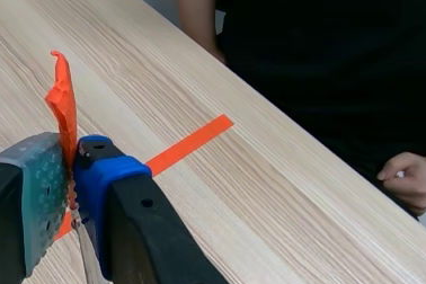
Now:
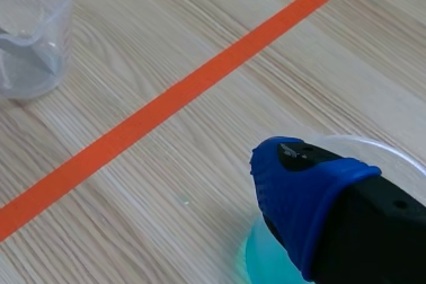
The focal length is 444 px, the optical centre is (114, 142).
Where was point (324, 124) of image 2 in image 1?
hidden
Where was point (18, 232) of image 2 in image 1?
out of view
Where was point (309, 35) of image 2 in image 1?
[181, 173]
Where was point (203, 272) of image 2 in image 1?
out of view
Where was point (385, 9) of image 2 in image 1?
[248, 153]
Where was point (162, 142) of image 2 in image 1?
[47, 260]
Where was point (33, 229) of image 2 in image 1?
out of view
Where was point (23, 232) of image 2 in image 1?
out of view
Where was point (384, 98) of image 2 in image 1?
[229, 231]
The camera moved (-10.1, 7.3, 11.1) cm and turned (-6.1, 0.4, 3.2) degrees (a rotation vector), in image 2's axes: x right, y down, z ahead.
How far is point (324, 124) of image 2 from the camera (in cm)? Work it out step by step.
Same point in image 1: hidden, so can't triangulate
Depth: about 34.6 cm
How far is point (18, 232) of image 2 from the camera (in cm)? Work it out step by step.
Same point in image 1: out of view, so can't triangulate
Depth: about 29.9 cm
